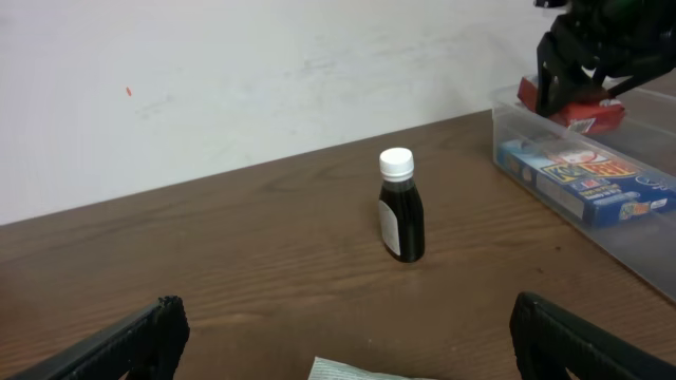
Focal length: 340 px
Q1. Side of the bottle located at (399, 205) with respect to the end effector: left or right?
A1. right

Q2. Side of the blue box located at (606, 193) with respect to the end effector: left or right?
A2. right

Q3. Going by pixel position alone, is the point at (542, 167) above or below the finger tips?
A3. The point at (542, 167) appears above the finger tips in the picture.

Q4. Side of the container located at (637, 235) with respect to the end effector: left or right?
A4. right

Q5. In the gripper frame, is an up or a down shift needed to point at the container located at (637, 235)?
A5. Go down.

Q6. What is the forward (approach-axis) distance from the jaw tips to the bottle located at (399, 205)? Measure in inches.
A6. 8 in forward.

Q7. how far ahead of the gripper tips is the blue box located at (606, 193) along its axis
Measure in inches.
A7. Approximately 8 in.

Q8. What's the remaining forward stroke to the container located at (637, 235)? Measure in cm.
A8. 16 cm or so.

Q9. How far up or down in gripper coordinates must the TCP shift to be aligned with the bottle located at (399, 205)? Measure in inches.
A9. Move the gripper 3 in down.

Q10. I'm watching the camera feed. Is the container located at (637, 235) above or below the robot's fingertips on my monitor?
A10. The container located at (637, 235) appears above the robot's fingertips in the photo.

